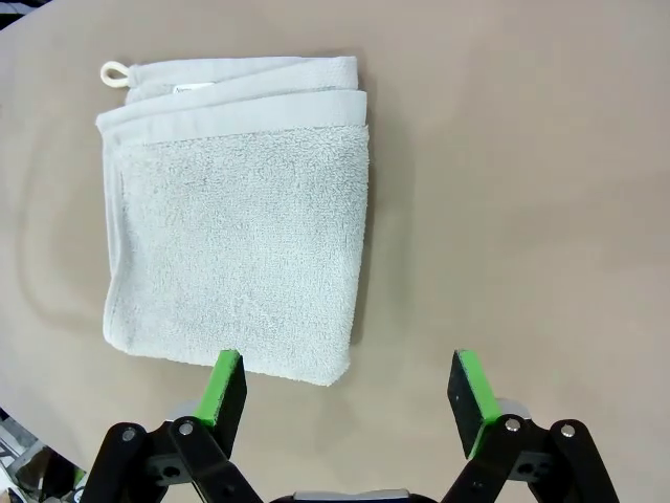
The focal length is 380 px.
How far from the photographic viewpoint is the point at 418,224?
0.208 meters

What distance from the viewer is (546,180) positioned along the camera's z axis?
18.3 cm

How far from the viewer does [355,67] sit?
0.183m

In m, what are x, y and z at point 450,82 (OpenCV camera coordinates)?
(0.061, -0.095, 0.181)

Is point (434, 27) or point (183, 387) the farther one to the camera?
point (183, 387)

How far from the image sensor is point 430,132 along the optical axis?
191mm

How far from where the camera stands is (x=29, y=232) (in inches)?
11.63

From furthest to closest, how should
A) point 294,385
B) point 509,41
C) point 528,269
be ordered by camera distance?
point 294,385 → point 528,269 → point 509,41

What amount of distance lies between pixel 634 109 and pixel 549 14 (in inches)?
2.87

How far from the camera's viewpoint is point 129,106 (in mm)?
223

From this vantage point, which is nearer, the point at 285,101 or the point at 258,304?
the point at 285,101

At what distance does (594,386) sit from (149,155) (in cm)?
34.0

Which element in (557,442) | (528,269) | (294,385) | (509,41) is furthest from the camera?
(294,385)

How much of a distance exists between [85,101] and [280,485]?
0.371 m

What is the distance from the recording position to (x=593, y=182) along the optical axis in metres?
0.176

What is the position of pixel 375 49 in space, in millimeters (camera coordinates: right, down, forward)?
(21, -115, 185)

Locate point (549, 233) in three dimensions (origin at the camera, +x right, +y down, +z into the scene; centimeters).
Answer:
(11.9, -1.5, 19.0)

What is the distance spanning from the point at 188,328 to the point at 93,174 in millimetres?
146

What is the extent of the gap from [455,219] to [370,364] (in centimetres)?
10.8

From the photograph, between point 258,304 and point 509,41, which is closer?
point 509,41

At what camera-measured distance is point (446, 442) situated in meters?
0.246

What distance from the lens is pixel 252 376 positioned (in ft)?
0.879

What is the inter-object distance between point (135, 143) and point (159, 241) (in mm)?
71
